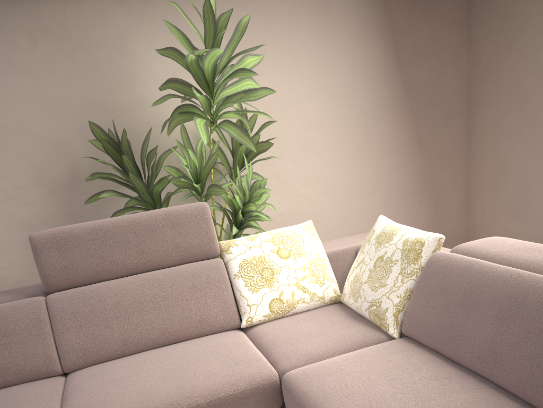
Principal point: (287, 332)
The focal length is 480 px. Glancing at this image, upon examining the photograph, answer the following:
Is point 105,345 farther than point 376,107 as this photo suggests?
No

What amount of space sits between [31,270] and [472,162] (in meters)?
3.16

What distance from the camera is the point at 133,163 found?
8.17 feet

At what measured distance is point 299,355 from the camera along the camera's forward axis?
1866mm

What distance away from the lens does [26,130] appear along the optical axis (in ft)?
8.70

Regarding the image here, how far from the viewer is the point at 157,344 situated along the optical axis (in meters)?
2.12

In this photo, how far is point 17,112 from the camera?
2.61 m

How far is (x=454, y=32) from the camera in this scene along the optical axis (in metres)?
3.32

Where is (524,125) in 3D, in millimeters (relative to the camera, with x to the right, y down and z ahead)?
(1530, -1341, 3111)

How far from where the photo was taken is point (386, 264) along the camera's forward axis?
1.99 meters

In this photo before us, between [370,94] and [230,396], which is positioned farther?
[370,94]

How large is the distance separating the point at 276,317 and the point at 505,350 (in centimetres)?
109

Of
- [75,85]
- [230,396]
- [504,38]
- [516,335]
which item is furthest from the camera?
[504,38]

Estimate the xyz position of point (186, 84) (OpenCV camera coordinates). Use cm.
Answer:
(-47, -116, 225)

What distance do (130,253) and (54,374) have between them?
1.99 feet

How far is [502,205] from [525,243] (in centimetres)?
194

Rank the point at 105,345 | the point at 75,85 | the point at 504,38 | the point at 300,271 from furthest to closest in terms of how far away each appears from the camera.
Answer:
the point at 504,38 → the point at 75,85 → the point at 300,271 → the point at 105,345

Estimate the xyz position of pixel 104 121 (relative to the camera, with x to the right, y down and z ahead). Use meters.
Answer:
(-1.06, -1.21, 2.76)

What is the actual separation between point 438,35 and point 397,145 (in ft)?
2.47

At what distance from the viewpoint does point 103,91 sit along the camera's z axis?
2716mm

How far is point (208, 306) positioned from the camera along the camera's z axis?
218cm

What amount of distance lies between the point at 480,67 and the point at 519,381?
2871 millimetres

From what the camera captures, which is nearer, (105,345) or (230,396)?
(230,396)
